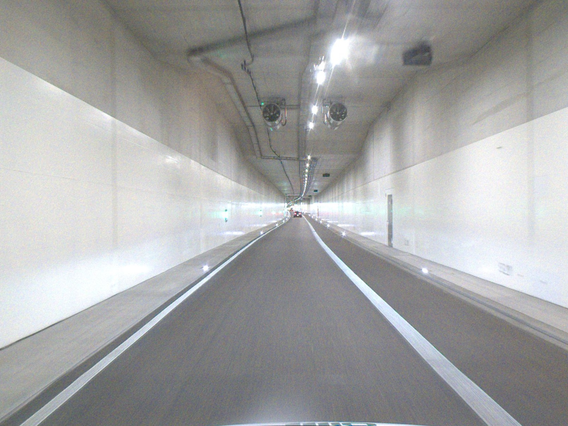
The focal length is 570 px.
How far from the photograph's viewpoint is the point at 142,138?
479 inches

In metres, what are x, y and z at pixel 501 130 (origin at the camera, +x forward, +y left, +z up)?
(11.75, -4.50, 1.63)

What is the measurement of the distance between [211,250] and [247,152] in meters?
14.8

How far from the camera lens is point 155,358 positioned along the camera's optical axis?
622 cm

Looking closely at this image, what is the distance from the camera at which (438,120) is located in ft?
54.1

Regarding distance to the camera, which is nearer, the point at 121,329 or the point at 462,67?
the point at 121,329

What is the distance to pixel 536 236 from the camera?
10240mm

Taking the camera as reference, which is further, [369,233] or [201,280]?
[369,233]

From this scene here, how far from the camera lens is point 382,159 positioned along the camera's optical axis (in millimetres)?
27002

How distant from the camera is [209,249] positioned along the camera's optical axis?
21469mm

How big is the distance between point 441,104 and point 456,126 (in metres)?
1.67

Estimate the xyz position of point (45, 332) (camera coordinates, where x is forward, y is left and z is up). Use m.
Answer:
(7.13, 2.92, -1.40)

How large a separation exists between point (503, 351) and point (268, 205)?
56535 millimetres

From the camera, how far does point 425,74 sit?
18067mm

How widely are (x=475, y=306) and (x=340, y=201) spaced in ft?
149

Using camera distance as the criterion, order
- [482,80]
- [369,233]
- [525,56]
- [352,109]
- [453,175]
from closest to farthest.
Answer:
[525,56] → [482,80] → [453,175] → [352,109] → [369,233]

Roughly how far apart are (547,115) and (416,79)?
10.1 metres

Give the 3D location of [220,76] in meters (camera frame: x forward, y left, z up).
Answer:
(17.04, 1.88, 3.87)

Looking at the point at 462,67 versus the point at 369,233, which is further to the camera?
the point at 369,233

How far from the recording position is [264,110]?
2338 centimetres

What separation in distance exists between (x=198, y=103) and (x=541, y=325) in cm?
1508

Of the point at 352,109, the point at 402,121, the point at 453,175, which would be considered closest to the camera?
the point at 453,175

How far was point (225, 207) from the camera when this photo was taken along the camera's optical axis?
1073 inches
